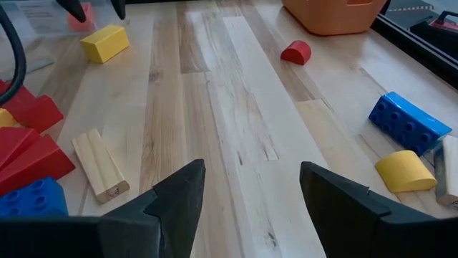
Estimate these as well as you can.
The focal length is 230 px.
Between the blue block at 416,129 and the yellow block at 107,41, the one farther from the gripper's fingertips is the yellow block.
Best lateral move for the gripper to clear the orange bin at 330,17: left.
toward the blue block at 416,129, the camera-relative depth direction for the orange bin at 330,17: closer
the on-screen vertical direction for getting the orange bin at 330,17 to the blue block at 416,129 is down
